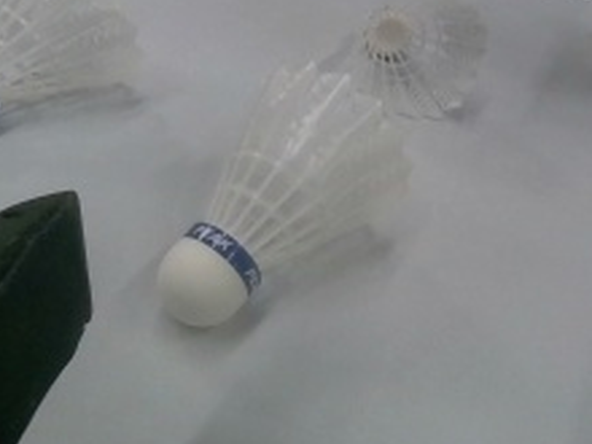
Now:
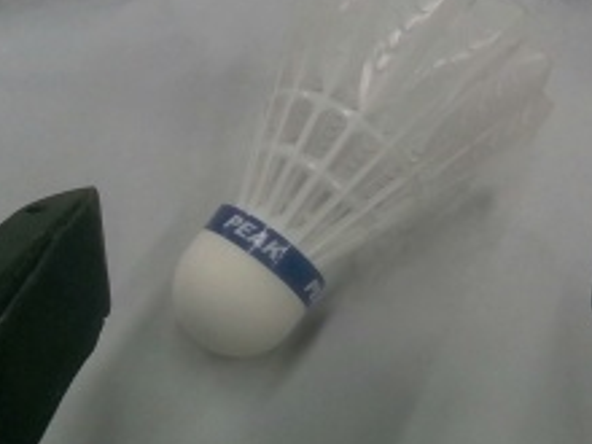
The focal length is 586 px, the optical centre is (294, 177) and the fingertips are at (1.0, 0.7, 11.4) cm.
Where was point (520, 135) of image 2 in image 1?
[393, 184]
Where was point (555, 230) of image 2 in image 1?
[442, 270]
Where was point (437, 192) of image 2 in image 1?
[339, 218]
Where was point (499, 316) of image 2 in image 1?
[397, 320]
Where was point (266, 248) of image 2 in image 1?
[222, 244]
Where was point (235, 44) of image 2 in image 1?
[207, 144]
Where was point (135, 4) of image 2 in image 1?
[138, 118]
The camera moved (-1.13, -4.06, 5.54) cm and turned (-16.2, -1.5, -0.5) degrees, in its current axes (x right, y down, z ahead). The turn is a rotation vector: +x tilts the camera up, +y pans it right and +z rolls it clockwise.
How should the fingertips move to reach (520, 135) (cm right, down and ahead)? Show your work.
Same point in image 1: (393, 184)
Lens distortion: small
Without the rotation = (393, 184) rotated by (16.2, 1.5, 0.5) degrees = (414, 15)
Shift in y = 15 − 135 = -120 px
Pixels from centre = 15 − 177 = -162 px
Depth = (focal length × move down − pixels from centre × move ahead) ÷ shift = (586 × (-4.06) − (-162) × 5.54) ÷ (-120) = (-2379.16 − (-897.48)) ÷ (-120) = -1481.68 ÷ (-120) = 12.3 cm
Right of the camera = (x − centre x) × depth ÷ focal length = (520 − 294) × 12.3 ÷ 586 = 4.7 cm
Down from the camera = (y − centre y) × depth ÷ focal length = (135 − 177) × 12.3 ÷ 586 = -0.9 cm
Offset = (right, down, depth) − fingertips = (4.7, -0.9, 12.3) − (1.0, 0.7, 11.4) = (3.7, -1.6, 0.9) cm
Between the fingers? maybe
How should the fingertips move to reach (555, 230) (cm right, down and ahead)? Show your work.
Same point in image 1: (442, 270)
Lens distortion: small
Without the rotation = (442, 270) rotated by (16.2, 1.5, 0.5) degrees = (458, 105)
Shift in y = 105 − 230 = -125 px
Pixels from centre = 105 − 177 = -72 px
Depth = (focal length × move down − pixels from centre × move ahead) ÷ shift = (586 × (-4.06) − (-72) × 5.54) ÷ (-125) = (-2379.16 − (-398.88)) ÷ (-125) = -1980.28 ÷ (-125) = 15.8 cm
Right of the camera = (x − centre x) × depth ÷ focal length = (555 − 294) × 15.8 ÷ 586 = 7.0 cm
Down from the camera = (y − centre y) × depth ÷ focal length = (230 − 177) × 15.8 ÷ 586 = 1.4 cm
Offset = (right, down, depth) − fingertips = (7.0, 1.4, 15.8) − (1.0, 0.7, 11.4) = (6.0, 0.7, 4.4) cm
Between the fingers? no
